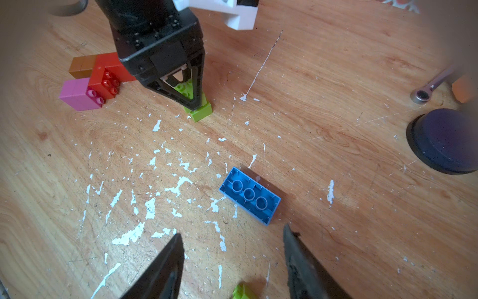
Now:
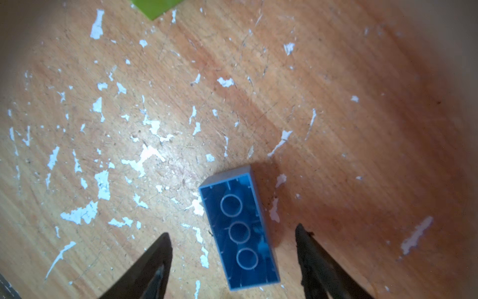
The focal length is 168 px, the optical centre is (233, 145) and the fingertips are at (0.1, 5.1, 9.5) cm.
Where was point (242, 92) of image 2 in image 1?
[230, 142]
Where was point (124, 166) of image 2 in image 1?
[166, 192]
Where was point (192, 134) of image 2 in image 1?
[207, 165]
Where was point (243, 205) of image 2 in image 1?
[243, 184]
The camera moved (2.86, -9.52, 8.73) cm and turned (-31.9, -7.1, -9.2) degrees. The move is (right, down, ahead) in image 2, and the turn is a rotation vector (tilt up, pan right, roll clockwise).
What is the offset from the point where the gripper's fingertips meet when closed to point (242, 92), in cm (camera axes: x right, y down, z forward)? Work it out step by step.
Same point in image 1: (230, 142)
Lens distortion: small, but non-square pixels can throw off triangulation
Estimated depth ≈ 11.3 cm
Right of the camera ≈ 0.6 cm
Down from the camera ≈ -3.4 cm
From the fingertips = (right, down, depth) − fingertips = (0.6, -3.4, 11.3) − (0.1, 5.1, 9.5) = (0.5, -8.5, 1.8) cm
Would closing now pinch that exact spot? no
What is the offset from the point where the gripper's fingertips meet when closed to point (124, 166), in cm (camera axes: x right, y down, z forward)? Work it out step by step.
Same point in image 1: (166, 192)
Lens distortion: small
Corrected for the turn = (166, 192) rotated by (31.9, 7.1, 9.2) degrees = (190, 87)
Shift in y = 87 − 166 = -79 px
Pixels from centre = 87 − 145 = -58 px
Depth = (focal length × move down − pixels from centre × move ahead) ÷ shift = (168 × (-9.52) − (-58) × 8.73) ÷ (-79) = (-1599.36 − (-506.34)) ÷ (-79) = -1093.02 ÷ (-79) = 13.8 cm
Right of the camera = (x − centre x) × depth ÷ focal length = (124 − 233) × 13.8 ÷ 168 = -9.0 cm
Down from the camera = (y − centre y) × depth ÷ focal length = (166 − 145) × 13.8 ÷ 168 = 1.7 cm
From the fingertips = (right, down, depth) − fingertips = (-9.0, 1.7, 13.8) − (0.1, 5.1, 9.5) = (-9.1, -3.4, 4.3) cm
Would closing now pinch that exact spot? no
